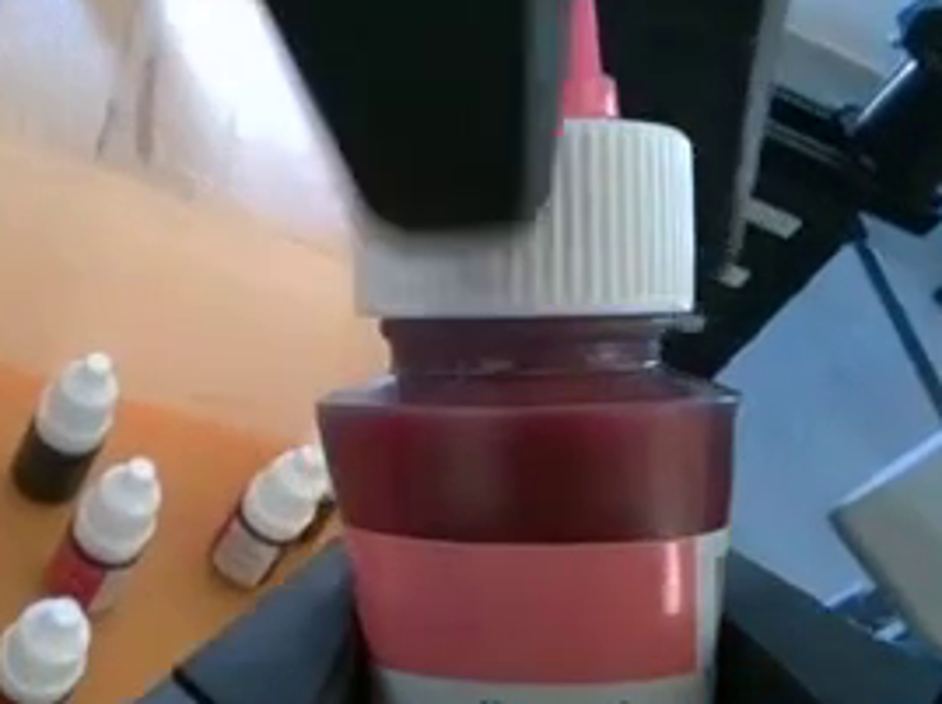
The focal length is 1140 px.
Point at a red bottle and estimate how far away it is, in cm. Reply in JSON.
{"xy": [534, 457], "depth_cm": 7.9}
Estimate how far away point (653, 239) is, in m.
0.086
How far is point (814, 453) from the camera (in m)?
2.068
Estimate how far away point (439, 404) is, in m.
0.081
